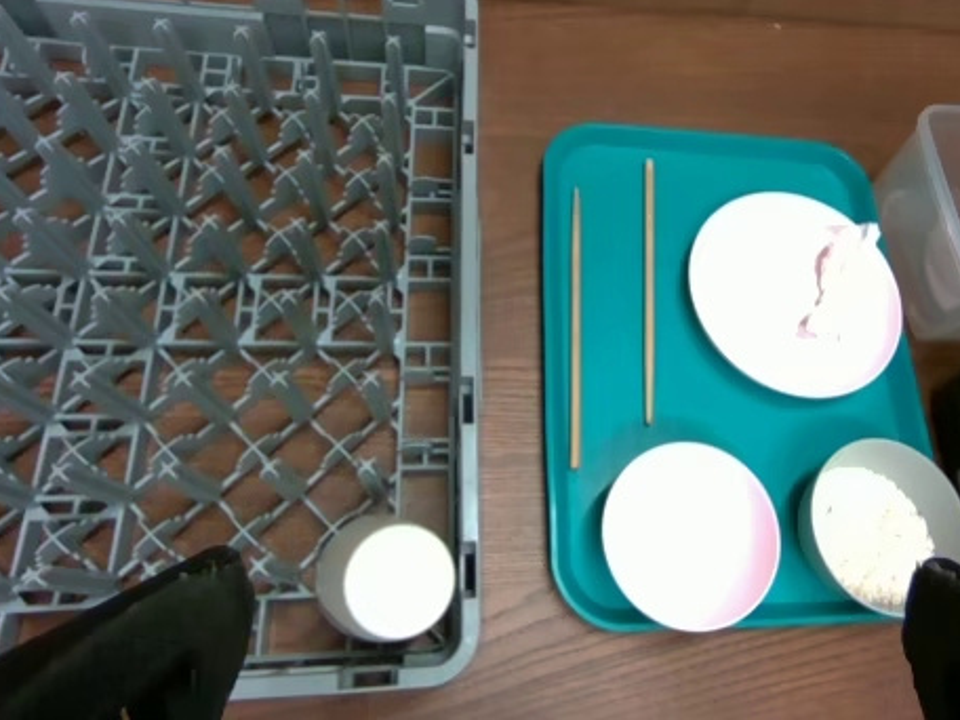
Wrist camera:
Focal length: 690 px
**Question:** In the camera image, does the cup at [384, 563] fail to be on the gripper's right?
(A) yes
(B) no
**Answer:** A

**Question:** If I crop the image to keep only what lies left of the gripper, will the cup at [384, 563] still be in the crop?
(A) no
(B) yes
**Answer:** B

